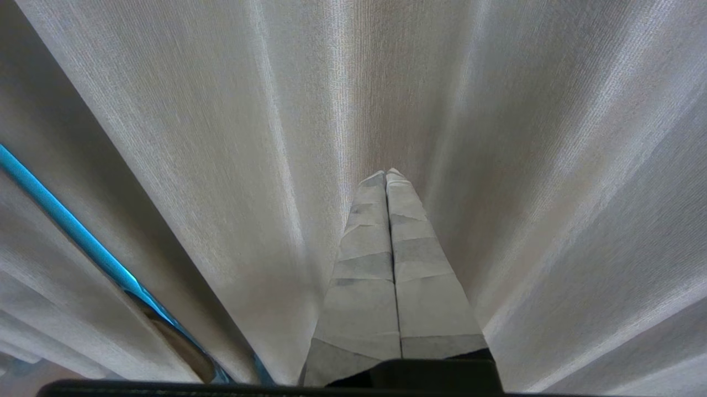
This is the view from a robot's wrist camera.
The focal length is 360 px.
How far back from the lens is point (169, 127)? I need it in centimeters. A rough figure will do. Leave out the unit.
51
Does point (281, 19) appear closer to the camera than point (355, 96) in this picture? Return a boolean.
True
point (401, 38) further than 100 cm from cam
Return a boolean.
False
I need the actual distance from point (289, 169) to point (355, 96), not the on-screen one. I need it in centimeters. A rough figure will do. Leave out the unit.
18
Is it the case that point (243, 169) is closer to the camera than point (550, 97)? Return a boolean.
False
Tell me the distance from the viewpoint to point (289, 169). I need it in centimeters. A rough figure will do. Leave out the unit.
59
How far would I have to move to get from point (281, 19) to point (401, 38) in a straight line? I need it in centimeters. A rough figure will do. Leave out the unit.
14
